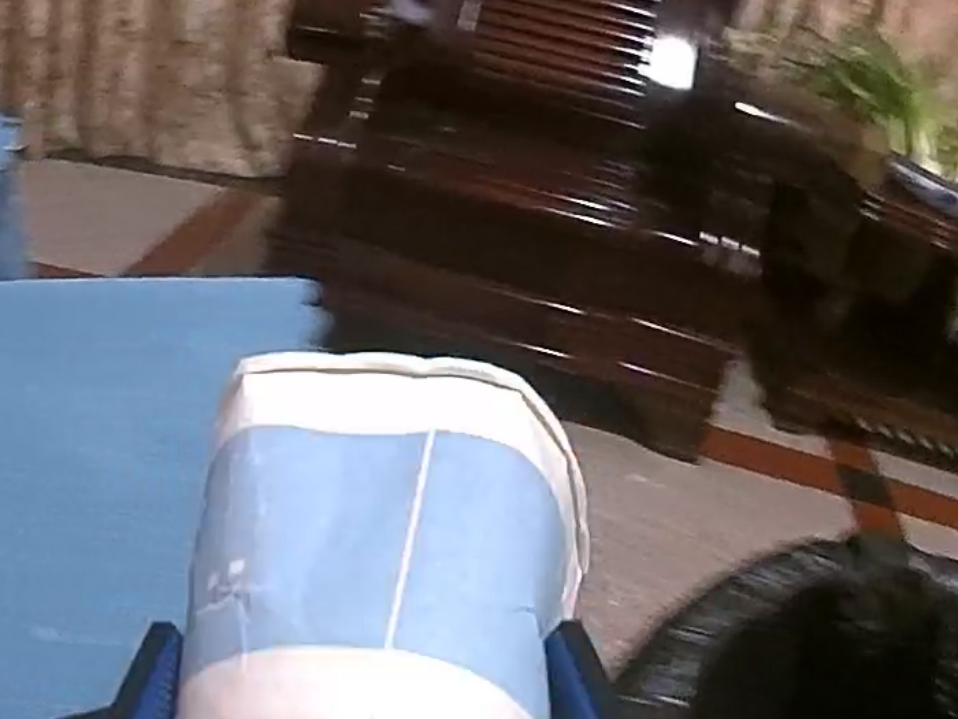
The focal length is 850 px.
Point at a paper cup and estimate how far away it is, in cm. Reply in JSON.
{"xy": [377, 611], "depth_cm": 9.2}
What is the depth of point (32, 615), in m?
0.298
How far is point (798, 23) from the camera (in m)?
1.568
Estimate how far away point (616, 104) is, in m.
1.614
